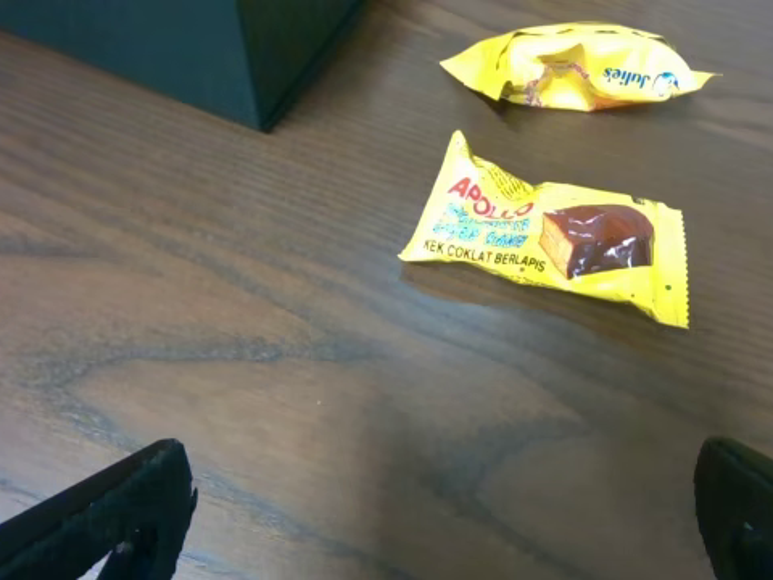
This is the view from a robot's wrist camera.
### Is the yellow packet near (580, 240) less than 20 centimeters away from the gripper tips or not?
Yes.

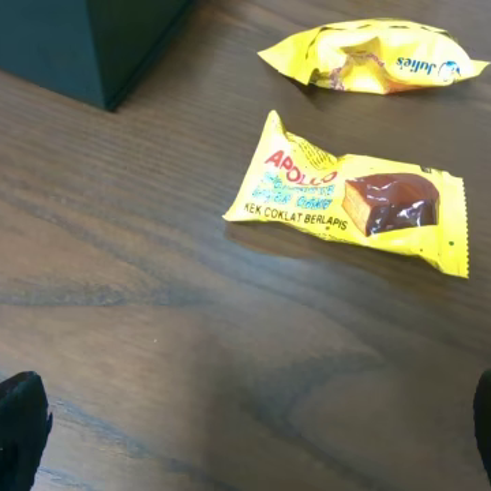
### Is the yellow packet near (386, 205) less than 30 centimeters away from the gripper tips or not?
Yes.

